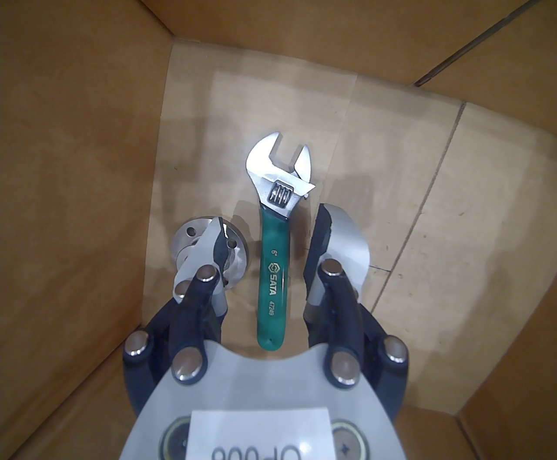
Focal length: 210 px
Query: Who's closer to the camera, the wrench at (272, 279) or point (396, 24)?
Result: point (396, 24)
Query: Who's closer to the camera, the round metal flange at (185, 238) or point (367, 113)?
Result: point (367, 113)
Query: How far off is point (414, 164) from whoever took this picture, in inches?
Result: 4.7
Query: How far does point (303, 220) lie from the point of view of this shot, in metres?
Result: 0.138
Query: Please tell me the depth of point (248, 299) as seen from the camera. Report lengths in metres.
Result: 0.159
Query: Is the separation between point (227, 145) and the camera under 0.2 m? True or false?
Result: True
